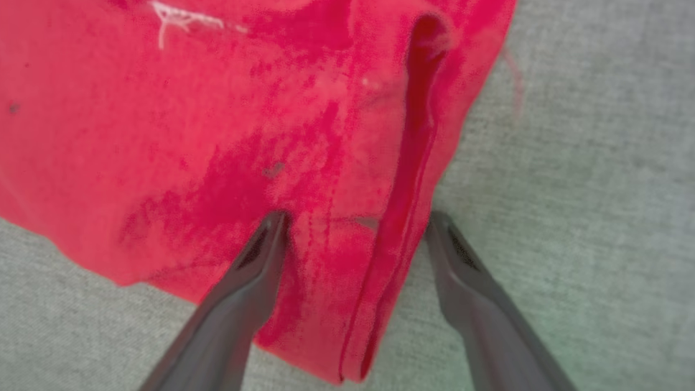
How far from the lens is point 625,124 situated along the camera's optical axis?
83 mm

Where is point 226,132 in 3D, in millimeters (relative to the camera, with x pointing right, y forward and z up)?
(-32, 94, 17)

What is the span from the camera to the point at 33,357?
0.398 ft

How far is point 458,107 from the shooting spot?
8.6 centimetres

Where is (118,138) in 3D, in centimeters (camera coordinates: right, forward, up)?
(-6.5, 10.0, 1.6)

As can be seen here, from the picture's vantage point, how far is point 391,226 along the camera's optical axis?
0.302ft

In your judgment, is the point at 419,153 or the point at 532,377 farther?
the point at 419,153

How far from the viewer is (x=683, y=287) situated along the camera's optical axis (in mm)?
84

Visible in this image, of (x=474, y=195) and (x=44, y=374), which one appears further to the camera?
(x=44, y=374)

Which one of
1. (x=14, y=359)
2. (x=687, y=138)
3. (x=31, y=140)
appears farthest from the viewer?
(x=14, y=359)

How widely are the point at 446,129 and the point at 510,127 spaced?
0.62 inches

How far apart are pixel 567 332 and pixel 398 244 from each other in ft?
0.164

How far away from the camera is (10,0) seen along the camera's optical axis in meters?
0.099

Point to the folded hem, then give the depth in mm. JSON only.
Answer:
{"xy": [396, 234], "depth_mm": 92}

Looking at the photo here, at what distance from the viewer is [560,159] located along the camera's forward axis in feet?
0.280

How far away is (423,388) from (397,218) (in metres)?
0.050

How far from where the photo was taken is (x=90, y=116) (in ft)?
0.328

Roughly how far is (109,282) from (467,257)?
0.108 m
